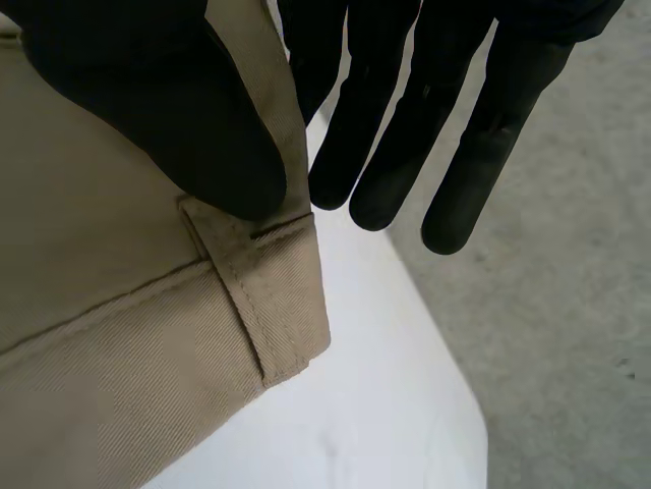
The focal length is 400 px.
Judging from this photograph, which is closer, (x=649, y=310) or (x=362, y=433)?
(x=362, y=433)

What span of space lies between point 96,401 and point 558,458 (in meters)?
0.724

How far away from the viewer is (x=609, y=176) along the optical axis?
0.508 metres

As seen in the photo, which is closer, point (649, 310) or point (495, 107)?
point (495, 107)

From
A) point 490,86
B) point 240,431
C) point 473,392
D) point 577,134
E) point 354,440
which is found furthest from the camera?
point 473,392

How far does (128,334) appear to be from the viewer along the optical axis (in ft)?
0.257

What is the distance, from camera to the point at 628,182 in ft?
1.648

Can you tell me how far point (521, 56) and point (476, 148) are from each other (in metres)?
0.026

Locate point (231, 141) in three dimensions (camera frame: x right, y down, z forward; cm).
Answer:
(-1.5, -1.7, 6.7)

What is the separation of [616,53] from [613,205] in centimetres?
18.5

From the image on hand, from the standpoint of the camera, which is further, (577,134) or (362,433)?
(577,134)

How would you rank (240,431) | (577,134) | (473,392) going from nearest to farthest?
1. (240,431)
2. (577,134)
3. (473,392)

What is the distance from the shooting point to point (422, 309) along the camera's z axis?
61.3 centimetres

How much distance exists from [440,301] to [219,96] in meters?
0.608

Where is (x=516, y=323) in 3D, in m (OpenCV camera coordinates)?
(0.286, 0.121, 0.587)

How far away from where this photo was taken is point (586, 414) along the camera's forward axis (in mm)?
574

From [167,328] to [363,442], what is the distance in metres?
0.280

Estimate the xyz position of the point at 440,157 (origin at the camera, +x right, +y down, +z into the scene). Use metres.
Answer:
(0.173, -0.122, 0.582)

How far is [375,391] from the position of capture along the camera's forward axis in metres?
0.369

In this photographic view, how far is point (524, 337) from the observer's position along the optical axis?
1.923ft

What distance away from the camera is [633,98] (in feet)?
1.589

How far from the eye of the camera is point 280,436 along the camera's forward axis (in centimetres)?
24.5

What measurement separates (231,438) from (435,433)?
301 millimetres
